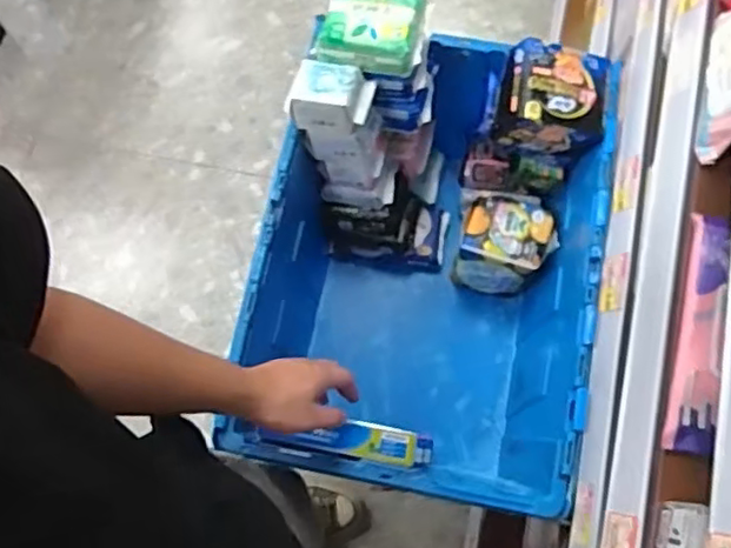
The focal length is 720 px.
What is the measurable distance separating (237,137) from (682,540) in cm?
148.1

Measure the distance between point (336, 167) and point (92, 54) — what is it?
122.3 centimetres

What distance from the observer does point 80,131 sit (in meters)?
1.832

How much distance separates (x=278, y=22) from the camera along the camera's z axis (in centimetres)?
190.2

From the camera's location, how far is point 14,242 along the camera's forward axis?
1.369 ft

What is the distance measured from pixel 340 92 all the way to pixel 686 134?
0.393 metres

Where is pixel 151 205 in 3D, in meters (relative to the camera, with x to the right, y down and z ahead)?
(-0.522, -0.168, 1.759)

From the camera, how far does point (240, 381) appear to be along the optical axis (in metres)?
0.676

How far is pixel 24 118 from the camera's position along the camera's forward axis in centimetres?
183.6

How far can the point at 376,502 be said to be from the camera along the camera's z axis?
62.47 inches

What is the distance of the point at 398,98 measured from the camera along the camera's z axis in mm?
943

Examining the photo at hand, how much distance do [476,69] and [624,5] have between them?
1.293 ft

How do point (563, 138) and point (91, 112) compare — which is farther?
point (91, 112)

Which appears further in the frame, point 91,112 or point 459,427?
point 91,112

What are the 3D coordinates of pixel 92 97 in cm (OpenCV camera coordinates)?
(-70.6, -45.8, 186.6)

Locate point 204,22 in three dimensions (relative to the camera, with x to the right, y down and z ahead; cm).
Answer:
(-42.6, -66.4, 190.8)

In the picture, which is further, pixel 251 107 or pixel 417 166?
pixel 251 107

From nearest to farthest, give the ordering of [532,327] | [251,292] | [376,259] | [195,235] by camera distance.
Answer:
[251,292] < [532,327] < [376,259] < [195,235]

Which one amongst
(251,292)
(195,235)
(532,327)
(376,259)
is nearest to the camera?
(251,292)

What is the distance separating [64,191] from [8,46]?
1.715 ft

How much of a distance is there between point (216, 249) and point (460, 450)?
866mm

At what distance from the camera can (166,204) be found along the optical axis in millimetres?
1764

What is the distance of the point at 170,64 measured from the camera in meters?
1.887
